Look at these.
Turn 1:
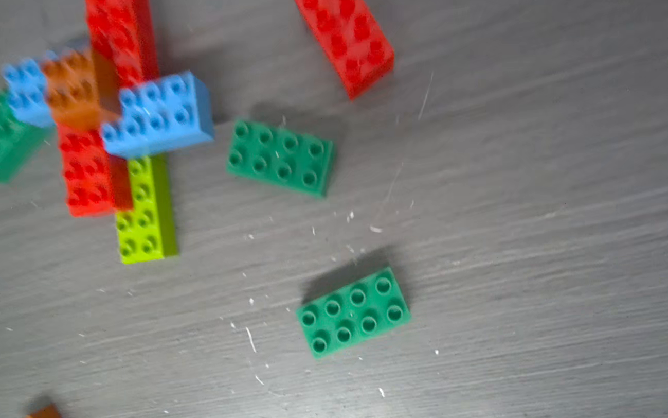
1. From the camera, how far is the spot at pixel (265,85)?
23.4 centimeters
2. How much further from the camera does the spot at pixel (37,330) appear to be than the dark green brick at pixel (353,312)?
5.6 centimeters
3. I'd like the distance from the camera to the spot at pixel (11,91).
21.8 centimeters
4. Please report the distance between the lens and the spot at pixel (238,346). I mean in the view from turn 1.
22.8 centimeters
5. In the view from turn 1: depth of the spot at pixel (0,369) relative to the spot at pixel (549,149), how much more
5.8 centimeters
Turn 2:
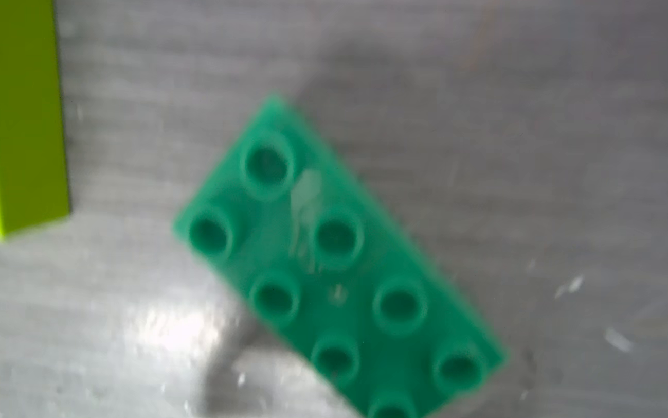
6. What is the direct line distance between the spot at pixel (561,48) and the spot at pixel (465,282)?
4.8 centimeters
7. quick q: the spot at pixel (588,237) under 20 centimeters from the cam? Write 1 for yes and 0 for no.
1
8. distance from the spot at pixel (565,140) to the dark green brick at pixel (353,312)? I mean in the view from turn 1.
14.9 centimeters
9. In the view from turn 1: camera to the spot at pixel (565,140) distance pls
20.2 centimeters
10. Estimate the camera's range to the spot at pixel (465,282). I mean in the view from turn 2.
8.2 centimeters
